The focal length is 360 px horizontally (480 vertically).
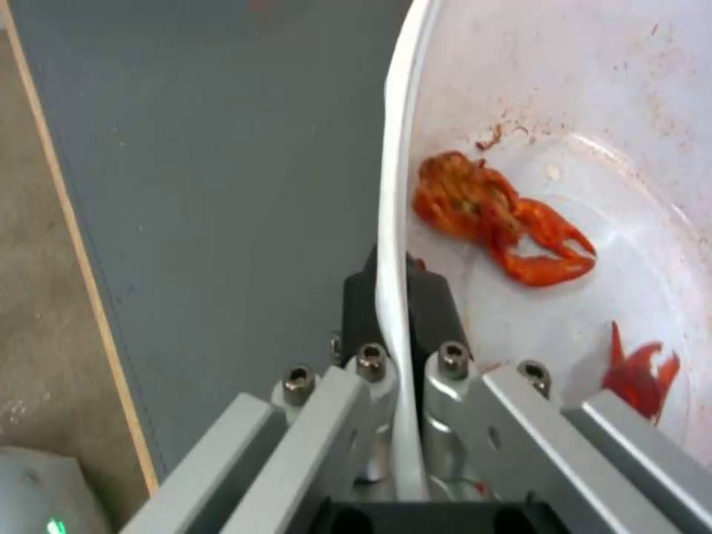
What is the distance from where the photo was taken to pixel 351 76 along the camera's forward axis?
0.679 ft

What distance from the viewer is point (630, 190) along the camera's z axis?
0.182m

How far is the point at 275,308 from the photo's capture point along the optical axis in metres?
0.165

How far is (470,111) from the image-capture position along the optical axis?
17.1 centimetres

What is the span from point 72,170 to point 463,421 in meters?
0.195

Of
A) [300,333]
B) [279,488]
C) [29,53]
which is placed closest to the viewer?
[279,488]

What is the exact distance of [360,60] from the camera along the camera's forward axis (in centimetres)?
21.1

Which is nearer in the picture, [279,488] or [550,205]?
[279,488]

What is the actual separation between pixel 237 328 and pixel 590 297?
0.555 ft

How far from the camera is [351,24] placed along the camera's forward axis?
0.715 ft

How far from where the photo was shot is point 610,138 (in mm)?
180

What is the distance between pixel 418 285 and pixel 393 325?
2.0 centimetres

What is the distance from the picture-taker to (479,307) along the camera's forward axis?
169 mm

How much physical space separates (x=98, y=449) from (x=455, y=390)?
38.04 inches

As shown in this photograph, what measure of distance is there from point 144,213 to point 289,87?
90 millimetres

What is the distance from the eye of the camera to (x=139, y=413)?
0.145 m

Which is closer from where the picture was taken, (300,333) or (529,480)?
(529,480)

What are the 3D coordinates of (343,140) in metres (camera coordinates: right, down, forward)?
(-0.008, -0.051, 0.194)

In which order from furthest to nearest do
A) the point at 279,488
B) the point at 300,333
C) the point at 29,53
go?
1. the point at 29,53
2. the point at 300,333
3. the point at 279,488

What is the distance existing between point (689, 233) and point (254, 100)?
0.228m

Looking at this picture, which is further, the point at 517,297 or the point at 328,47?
the point at 328,47

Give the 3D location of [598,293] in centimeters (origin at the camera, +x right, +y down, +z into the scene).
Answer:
(11.9, 1.0, 17.6)

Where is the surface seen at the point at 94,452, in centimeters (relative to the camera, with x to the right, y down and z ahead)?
(-58.4, 31.0, 78.7)
